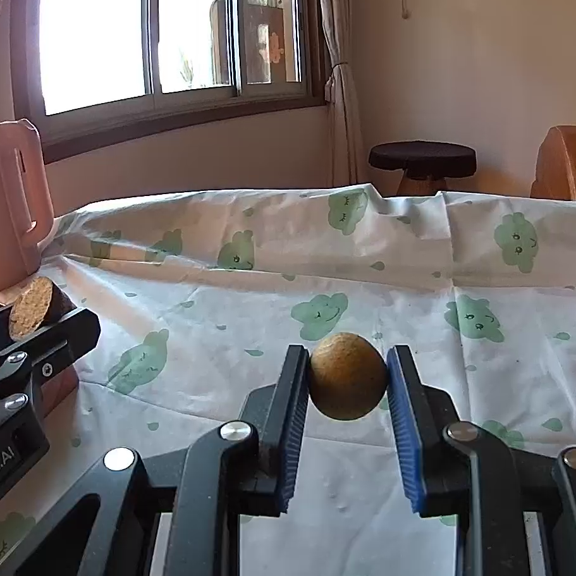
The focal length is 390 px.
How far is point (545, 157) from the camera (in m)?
1.497
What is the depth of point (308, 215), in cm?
40.6
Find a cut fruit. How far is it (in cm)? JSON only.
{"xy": [28, 306], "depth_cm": 12.3}
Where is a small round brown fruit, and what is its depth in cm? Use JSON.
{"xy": [348, 376], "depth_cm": 10.7}
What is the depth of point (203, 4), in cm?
146.6
